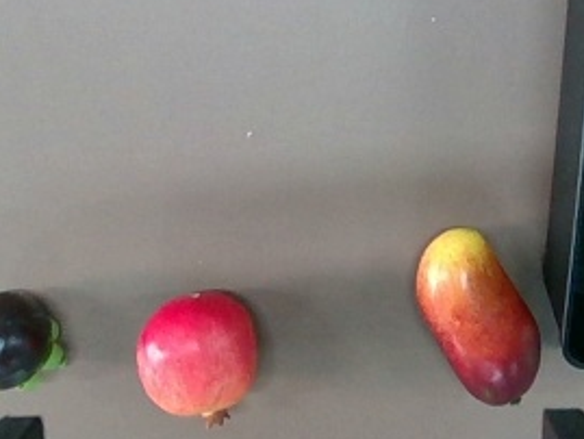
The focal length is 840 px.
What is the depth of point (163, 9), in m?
0.552
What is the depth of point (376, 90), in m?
0.560
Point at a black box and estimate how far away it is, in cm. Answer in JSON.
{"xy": [578, 146], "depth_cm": 48.0}
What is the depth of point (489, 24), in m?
0.554
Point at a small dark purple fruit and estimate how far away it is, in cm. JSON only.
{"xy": [7, 342], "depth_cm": 53.8}
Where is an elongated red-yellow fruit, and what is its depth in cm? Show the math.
Pixel: (478, 316)
Endpoints: (432, 240), (523, 393)
Size in the image = √((523 − 432)² + (393 − 240)²) = 178 px
True size ≈ 11.4 cm
Depth = focal length × true size / size in the image = 840 × 11.4 / 178 = 53.8 cm
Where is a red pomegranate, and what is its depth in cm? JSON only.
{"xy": [198, 355], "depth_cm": 52.1}
